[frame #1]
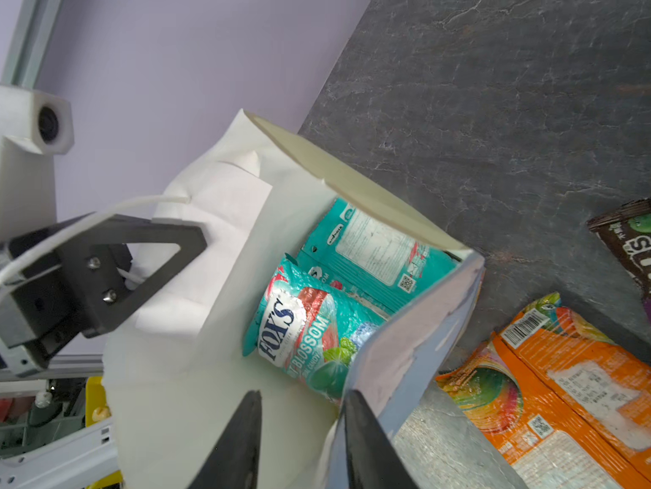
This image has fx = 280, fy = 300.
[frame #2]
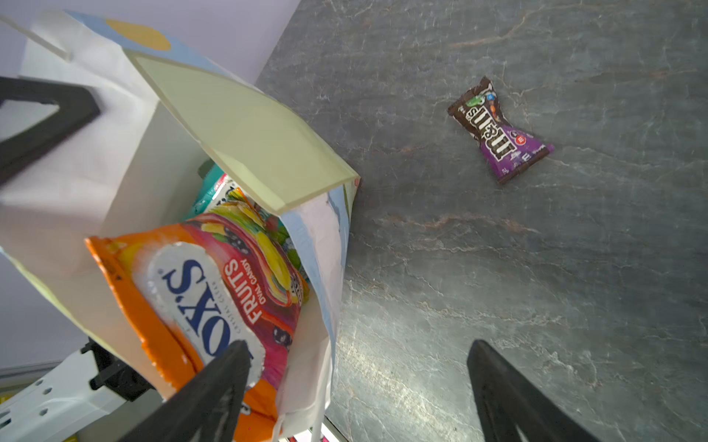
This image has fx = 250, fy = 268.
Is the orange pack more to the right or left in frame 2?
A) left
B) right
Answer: A)
